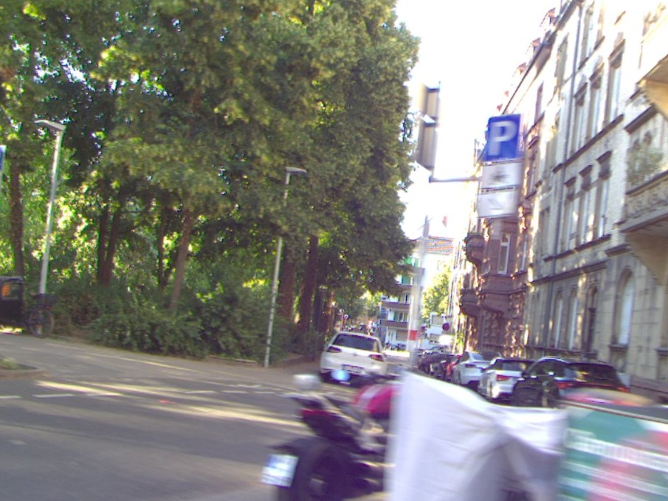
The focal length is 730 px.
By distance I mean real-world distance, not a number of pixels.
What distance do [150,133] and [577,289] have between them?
1521cm

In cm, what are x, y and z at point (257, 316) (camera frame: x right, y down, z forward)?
(-200, 170, 1983)

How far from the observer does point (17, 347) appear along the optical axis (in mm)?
14687

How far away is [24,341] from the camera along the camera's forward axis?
52.7ft

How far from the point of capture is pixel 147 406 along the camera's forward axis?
9.71 m

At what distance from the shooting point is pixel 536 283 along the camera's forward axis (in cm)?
3126

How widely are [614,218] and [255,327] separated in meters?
11.5

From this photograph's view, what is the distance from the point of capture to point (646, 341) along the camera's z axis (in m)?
17.8

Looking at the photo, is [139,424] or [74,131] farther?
[74,131]

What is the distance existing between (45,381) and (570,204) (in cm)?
2265

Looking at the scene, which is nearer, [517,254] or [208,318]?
[208,318]

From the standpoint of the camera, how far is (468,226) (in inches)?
2385

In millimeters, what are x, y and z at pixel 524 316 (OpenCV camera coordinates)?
(8947, 2909, 33337)

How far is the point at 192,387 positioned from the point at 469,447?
28.7 feet

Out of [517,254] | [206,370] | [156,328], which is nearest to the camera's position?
[206,370]

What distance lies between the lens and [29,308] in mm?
17955

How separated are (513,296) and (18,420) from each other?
31.5m

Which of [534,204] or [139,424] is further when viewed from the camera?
[534,204]

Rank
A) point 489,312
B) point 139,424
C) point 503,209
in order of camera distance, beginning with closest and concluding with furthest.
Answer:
point 503,209 → point 139,424 → point 489,312

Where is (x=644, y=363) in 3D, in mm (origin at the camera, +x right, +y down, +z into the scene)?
(7943, 2731, 17716)

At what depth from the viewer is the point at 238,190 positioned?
59.5ft

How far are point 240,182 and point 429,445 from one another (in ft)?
57.4

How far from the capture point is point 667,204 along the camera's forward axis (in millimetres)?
15184
